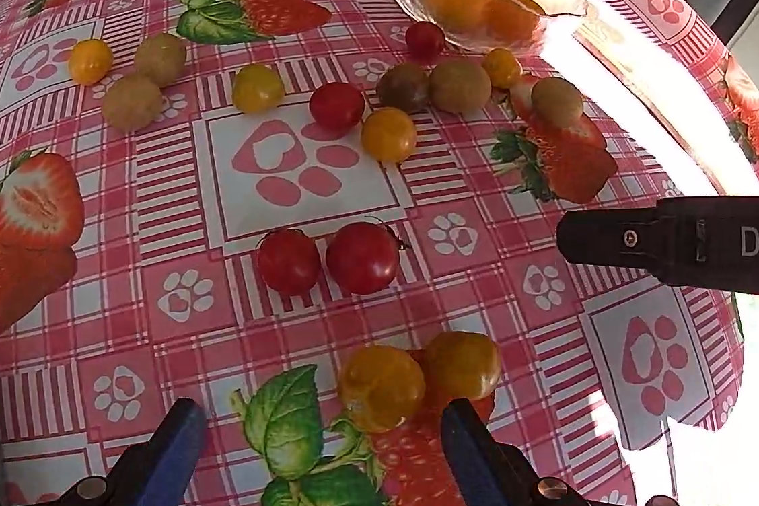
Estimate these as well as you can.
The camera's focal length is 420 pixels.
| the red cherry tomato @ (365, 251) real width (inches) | 1 |
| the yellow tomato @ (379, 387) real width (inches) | 1 |
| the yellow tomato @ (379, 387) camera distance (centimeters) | 11 |
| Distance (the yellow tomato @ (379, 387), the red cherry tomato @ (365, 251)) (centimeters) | 4 |
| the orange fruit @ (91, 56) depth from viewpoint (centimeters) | 15 |
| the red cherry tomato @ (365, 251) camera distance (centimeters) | 12 |
